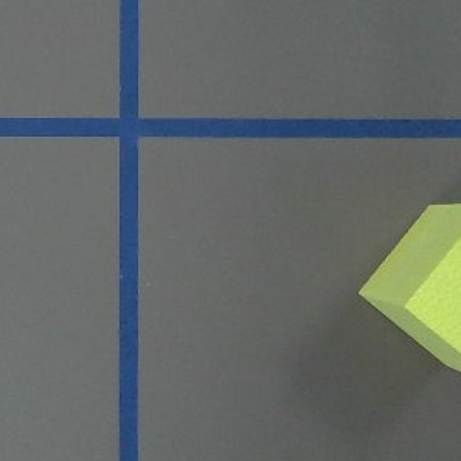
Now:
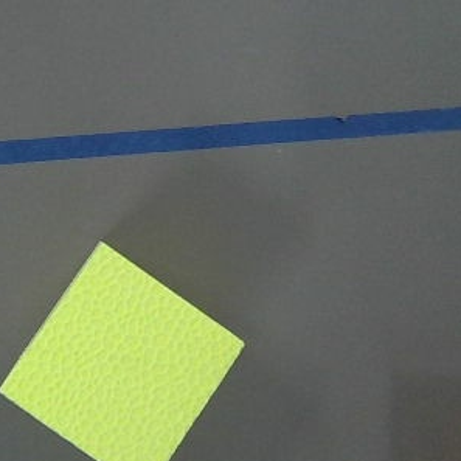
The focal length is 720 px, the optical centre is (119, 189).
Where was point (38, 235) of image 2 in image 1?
[379, 195]
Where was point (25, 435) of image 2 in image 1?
[358, 352]
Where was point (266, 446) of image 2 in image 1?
out of view
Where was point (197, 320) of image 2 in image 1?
out of view
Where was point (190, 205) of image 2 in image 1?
out of view
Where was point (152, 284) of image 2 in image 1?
out of view
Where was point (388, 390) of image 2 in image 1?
out of view
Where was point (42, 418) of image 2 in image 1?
[435, 330]
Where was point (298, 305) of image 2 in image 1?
out of view
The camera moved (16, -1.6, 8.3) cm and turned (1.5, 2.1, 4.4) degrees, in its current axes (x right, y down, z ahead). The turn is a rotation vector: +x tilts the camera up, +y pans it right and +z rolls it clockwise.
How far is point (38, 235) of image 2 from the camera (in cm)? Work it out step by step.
Match in image 1: (379, 195)
Lens distortion: small
Without the rotation = (379, 195) rotated by (-1.5, -2.1, -4.4) degrees = (350, 195)
Parallax in x = 350 - 38 = 312 px
Pixels from centre = 350 - 119 = 231 px
Depth = (focal length * move right - pixels from centre * move ahead) / parallax = (720 * 16 - 231 * 8.3) / 312 = (11520 - 1917.3) / 312 = 9602.7 / 312 = 30.8 cm
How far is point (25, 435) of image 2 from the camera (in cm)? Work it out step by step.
Match in image 1: (358, 352)
Lens distortion: small
Without the rotation = (358, 352) rotated by (-1.5, -2.1, -4.4) degrees = (343, 352)
Parallax in x = 343 - 25 = 318 px
Pixels from centre = 343 - 119 = 224 px
Depth = (focal length * move right - pixels from centre * move ahead) / parallax = (720 * 16 - 224 * 8.3) / 318 = (11520 - 1859.2) / 318 = 9660.8 / 318 = 30.4 cm
